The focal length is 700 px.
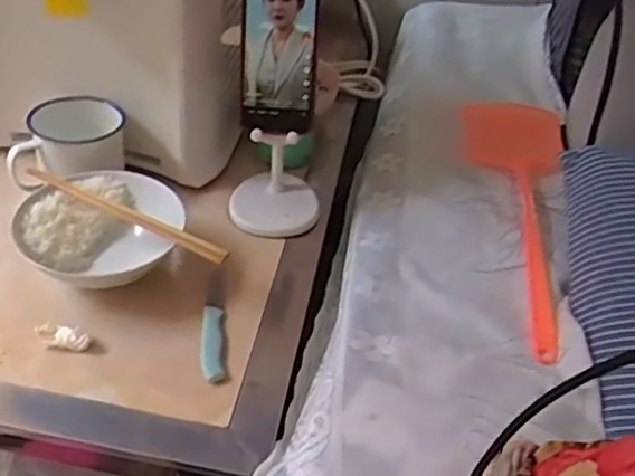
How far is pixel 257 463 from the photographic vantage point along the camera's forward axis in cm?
54.6

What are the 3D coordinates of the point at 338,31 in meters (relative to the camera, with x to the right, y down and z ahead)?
(0.034, -0.342, 1.162)

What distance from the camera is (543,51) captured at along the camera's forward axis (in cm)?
105.2

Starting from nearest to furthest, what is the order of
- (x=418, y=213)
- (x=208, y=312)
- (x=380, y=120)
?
(x=208, y=312) → (x=418, y=213) → (x=380, y=120)

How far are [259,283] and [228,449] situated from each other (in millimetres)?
196

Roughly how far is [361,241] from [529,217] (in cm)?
21.0

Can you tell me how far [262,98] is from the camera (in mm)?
703

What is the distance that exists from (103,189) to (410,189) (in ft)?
1.137

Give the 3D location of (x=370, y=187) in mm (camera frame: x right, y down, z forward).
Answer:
(64, -61, 842)

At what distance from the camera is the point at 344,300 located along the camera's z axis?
677mm

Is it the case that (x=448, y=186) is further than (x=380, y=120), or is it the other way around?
(x=380, y=120)

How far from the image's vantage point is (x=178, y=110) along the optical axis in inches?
29.93

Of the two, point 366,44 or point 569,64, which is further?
point 366,44

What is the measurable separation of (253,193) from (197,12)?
0.199 m

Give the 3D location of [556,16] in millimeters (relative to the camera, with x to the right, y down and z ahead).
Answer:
(357, -332, 1054)

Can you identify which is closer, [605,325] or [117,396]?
[117,396]

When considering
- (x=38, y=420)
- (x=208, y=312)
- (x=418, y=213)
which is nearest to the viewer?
(x=38, y=420)

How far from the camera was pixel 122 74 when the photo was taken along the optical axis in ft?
2.430

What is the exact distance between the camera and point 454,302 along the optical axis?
0.688 meters

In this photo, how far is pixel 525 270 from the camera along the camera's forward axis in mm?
734

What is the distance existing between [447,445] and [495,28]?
777 millimetres

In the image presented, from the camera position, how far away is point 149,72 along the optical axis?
2.417ft

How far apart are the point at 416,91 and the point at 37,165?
21.16 inches
